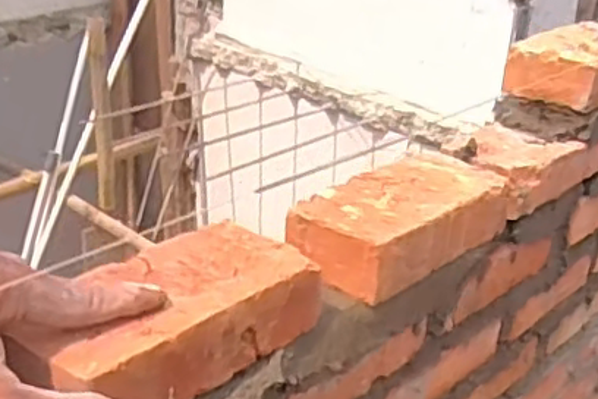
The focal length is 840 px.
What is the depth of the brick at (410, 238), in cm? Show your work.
Opposite edges: (318, 266), (505, 179)
Physical span ≈ 14.1 cm
Span in the image = √((505 - 318)² + (266 - 179)²) = 206 px
Distance from the camera = focal length × physical span / span in the image = 840 × 14.1 / 206 = 57.5 cm
